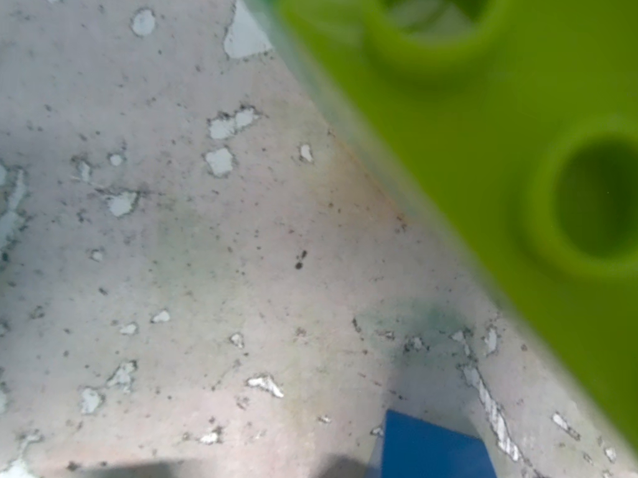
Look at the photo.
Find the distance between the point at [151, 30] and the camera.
0.14 m

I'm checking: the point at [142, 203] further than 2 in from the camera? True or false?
True

